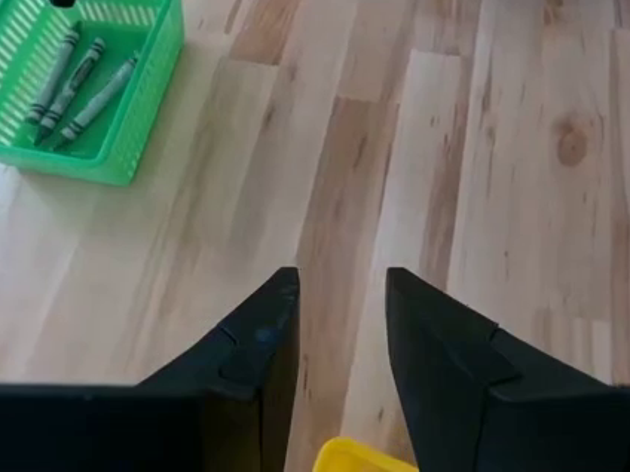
<question>Counting everything to the gripper's right as seen by the camera, is the grey crayon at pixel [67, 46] one of the things counted?</question>
<answer>no</answer>
<question>If the grey crayon switched sides relative to the gripper, would it end up on the camera's left?</question>
<answer>no</answer>
<question>Is there more horizontal room between the green basket at pixel [127, 9] and the right edge of the photo than between it and the left edge?</question>
<answer>yes</answer>
